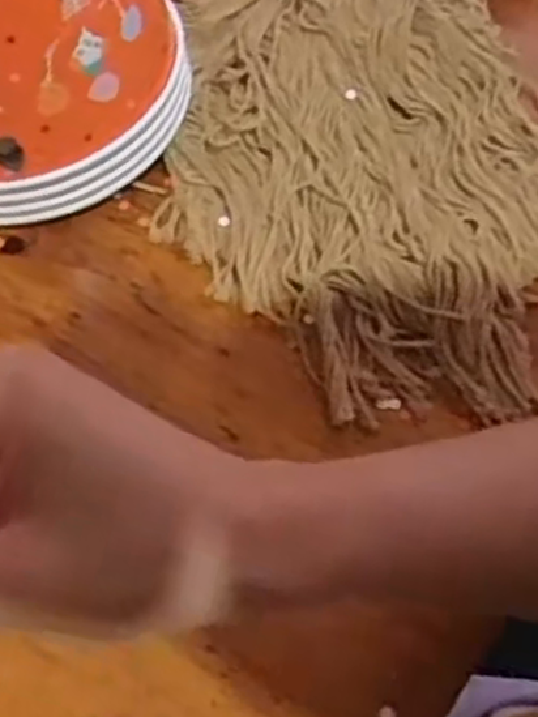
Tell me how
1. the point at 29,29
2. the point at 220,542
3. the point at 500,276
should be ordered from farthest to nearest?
the point at 500,276 → the point at 29,29 → the point at 220,542

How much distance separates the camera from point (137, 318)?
464 mm

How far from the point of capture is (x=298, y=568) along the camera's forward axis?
27.2 centimetres

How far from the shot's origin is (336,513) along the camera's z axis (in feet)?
0.926

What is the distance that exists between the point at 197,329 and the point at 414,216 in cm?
11.1

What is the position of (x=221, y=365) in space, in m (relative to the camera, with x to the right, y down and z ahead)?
(-0.021, 0.002, 0.453)

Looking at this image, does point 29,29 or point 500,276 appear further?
point 500,276

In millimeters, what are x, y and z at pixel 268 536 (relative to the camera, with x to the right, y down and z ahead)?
(0, 44, 268)

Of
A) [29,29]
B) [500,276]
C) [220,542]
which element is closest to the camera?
[220,542]

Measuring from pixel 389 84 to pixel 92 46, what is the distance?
144 millimetres

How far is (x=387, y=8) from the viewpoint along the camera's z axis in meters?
0.501

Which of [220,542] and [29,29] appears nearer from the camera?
[220,542]

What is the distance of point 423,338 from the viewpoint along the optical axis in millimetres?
446

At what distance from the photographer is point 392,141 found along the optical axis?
19.05 inches

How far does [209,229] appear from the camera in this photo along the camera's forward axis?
18.97 inches

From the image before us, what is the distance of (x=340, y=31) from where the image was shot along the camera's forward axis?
49.8 cm

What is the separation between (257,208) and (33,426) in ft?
0.842

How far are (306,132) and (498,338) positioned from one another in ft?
0.429

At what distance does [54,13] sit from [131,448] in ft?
0.748

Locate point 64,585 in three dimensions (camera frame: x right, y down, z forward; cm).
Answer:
(-4.6, 5.1, 24.0)

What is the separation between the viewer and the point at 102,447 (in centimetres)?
25.0

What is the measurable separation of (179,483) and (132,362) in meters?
0.201
